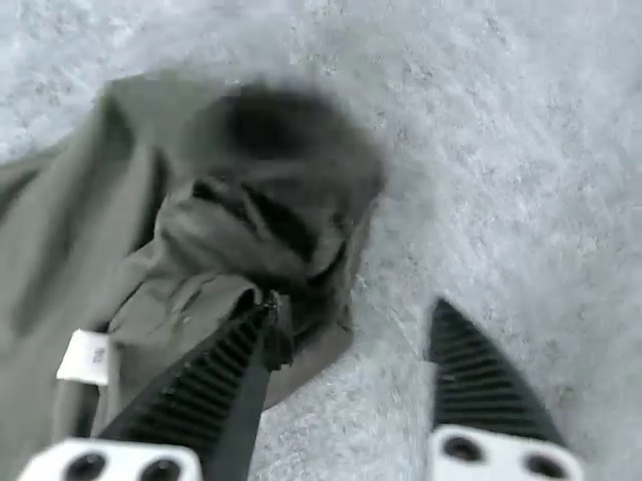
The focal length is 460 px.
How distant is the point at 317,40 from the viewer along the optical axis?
200 mm

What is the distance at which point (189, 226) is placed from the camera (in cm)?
16.8

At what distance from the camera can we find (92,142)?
7.04 inches

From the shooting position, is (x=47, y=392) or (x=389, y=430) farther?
(x=389, y=430)

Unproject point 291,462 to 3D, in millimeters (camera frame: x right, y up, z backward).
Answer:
(-8, -96, -195)

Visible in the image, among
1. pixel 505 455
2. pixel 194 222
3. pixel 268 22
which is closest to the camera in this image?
pixel 505 455

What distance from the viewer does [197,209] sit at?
169mm

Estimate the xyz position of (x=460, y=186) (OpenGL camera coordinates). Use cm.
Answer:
(6.9, 2.3, -20.7)

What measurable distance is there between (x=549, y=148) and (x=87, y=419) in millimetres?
227

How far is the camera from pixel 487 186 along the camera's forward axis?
208 mm

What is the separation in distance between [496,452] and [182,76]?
177 mm

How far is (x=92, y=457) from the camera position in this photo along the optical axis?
0.07 meters

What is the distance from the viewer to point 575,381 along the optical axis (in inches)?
8.24

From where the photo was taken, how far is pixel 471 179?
20.7 centimetres

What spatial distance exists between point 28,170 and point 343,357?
151mm

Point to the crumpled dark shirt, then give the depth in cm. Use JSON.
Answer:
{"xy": [202, 230], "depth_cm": 16.9}

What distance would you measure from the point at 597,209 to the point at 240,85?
17.3cm

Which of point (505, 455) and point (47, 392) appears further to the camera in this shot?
point (47, 392)
